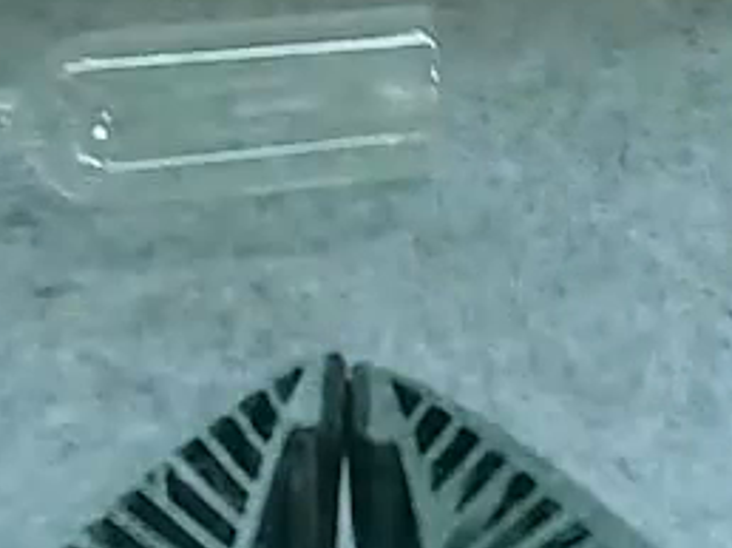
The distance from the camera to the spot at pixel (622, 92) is 33.3 centimeters.
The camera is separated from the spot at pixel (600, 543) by 10.0 centimeters.
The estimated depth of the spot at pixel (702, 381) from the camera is 26.2 centimeters.
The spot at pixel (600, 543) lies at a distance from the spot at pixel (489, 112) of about 23.8 centimeters.
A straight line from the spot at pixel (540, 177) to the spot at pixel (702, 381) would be 7.1 centimeters long.
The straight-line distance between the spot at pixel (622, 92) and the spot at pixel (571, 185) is 4.2 centimeters.
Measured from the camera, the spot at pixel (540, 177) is 31.0 centimeters away.
